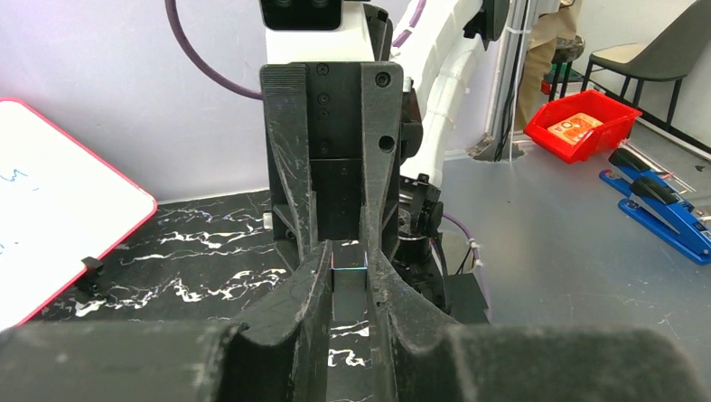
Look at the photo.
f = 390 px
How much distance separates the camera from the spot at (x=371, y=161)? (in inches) 7.4 inches
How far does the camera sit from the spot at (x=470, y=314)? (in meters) 0.502 meters
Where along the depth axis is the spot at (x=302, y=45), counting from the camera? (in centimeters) 21.0 centimeters
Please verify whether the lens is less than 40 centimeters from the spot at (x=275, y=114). yes
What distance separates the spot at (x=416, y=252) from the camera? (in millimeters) 546 millimeters
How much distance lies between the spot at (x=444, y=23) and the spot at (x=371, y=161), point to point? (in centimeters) 27.2 centimeters
